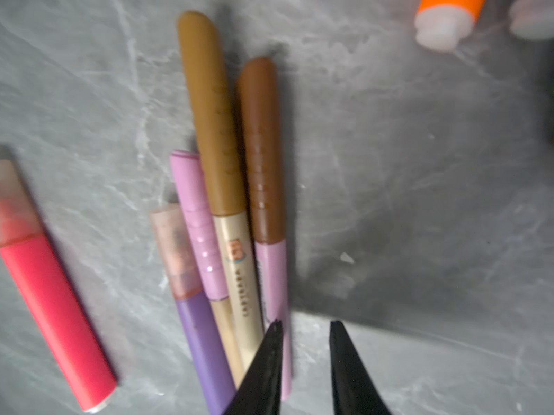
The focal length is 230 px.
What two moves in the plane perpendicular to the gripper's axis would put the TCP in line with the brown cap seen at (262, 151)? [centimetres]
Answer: 1.3 centimetres to the left and 6.6 centimetres up
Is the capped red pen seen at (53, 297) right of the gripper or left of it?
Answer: left
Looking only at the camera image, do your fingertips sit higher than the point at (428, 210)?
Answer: no
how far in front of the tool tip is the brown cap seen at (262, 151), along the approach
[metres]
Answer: 0.015 metres
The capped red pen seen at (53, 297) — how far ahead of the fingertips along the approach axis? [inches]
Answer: 0.9 inches
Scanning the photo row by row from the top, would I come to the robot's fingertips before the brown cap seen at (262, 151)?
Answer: no
